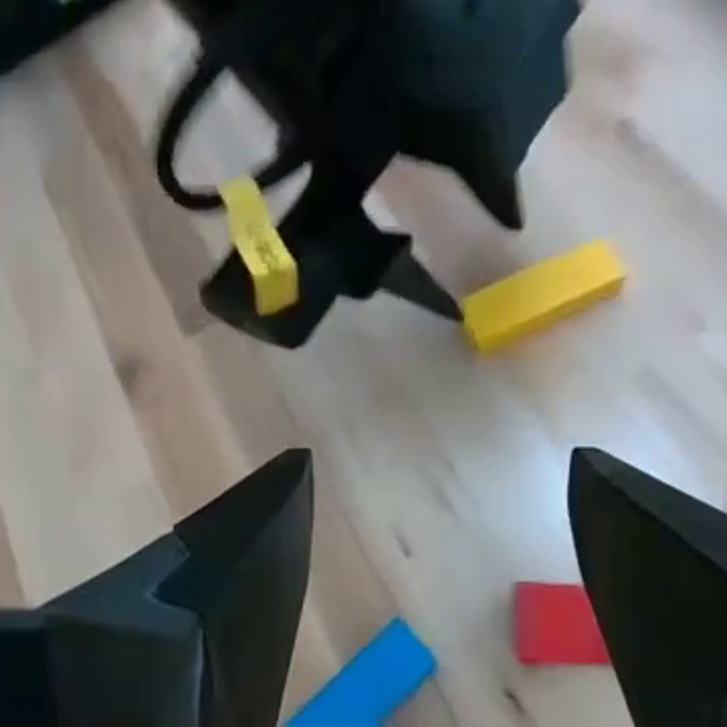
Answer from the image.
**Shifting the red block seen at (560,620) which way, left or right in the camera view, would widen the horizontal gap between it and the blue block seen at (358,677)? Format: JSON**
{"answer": "right"}

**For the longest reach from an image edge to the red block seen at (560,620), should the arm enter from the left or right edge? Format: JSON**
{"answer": "left"}

